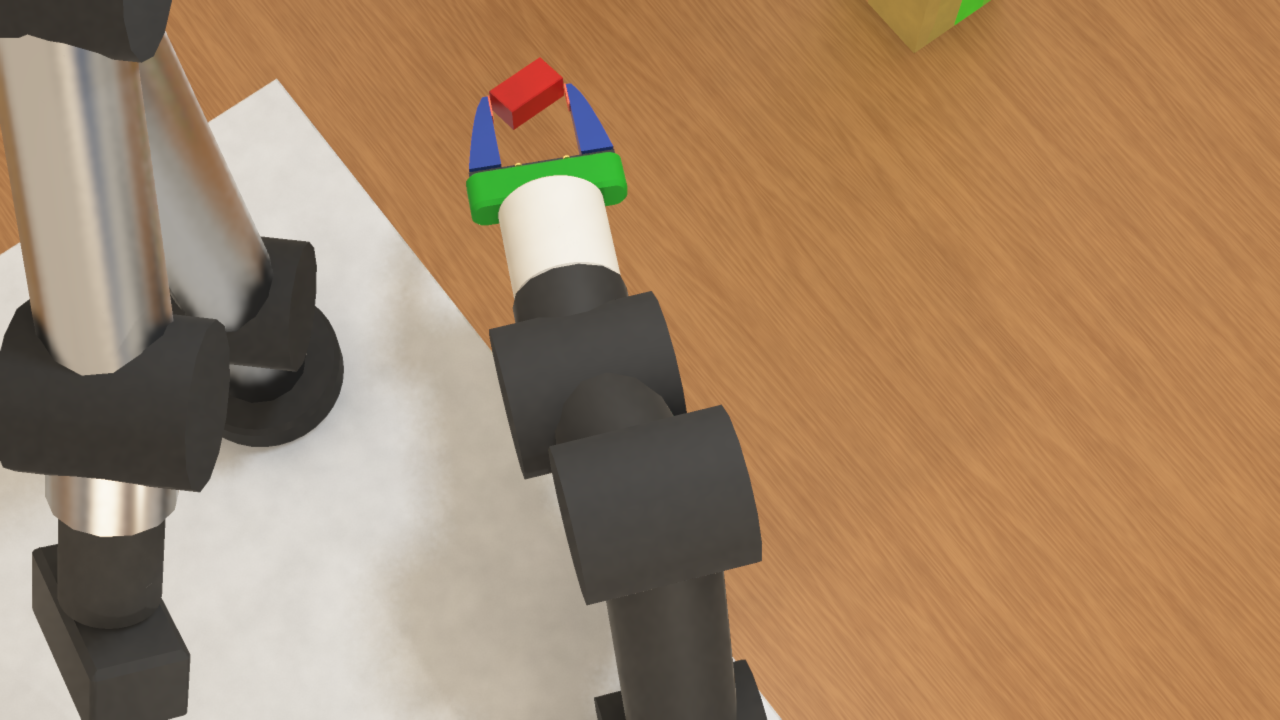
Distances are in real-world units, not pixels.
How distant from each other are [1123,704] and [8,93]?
5.656ft

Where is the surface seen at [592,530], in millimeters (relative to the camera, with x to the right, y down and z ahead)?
(-28, 100, 1234)

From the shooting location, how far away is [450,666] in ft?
5.204

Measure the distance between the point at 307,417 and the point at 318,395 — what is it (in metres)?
0.019

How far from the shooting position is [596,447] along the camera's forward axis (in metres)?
1.260

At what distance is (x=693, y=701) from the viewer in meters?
1.373

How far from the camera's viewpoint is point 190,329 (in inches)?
43.82

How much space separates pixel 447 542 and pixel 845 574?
0.947 metres

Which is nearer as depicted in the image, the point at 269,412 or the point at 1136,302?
the point at 269,412

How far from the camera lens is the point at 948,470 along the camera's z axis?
252.4 cm

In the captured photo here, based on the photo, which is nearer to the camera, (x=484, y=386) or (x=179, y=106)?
(x=179, y=106)

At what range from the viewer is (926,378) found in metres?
2.566

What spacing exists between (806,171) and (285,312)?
1.292 meters

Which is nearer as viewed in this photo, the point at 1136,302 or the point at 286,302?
the point at 286,302

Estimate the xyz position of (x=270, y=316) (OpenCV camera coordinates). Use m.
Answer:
(-0.260, -0.031, 1.475)

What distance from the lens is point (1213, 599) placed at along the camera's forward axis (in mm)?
2471

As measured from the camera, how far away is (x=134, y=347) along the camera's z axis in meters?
1.095
